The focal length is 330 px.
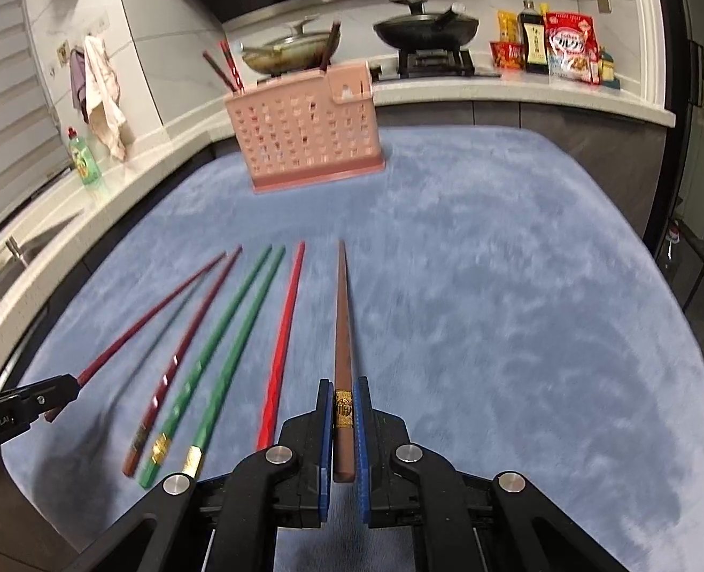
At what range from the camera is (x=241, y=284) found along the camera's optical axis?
28.2 centimetres

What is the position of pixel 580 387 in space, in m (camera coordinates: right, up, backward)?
(0.136, -0.058, -0.156)

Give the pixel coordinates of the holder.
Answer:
[306, 137]

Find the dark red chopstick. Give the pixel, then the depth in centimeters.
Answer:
[151, 313], 27.3 centimeters

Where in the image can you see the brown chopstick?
(343, 324)

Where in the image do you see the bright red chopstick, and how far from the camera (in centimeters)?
(284, 334), 22.3 centimeters

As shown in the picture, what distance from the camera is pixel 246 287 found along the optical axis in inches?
10.80

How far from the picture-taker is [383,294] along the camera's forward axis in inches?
9.52

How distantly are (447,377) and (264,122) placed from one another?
35.8cm

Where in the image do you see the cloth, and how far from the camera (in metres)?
(503, 297), 0.219 metres

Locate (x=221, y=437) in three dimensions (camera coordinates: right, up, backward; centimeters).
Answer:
(-7.9, -9.1, -17.4)

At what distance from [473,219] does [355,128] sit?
0.623 feet

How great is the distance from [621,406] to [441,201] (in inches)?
10.14

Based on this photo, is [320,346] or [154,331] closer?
[320,346]

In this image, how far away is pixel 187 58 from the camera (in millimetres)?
811

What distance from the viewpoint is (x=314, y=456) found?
0.07m

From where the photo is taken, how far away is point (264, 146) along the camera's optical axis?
1.294 feet

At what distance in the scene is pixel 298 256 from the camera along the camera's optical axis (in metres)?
0.29

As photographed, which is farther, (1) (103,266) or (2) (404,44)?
(2) (404,44)

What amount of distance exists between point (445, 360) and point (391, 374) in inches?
1.33

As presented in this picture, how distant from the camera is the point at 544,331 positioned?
7.49 inches

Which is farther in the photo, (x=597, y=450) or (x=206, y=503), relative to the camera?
(x=597, y=450)
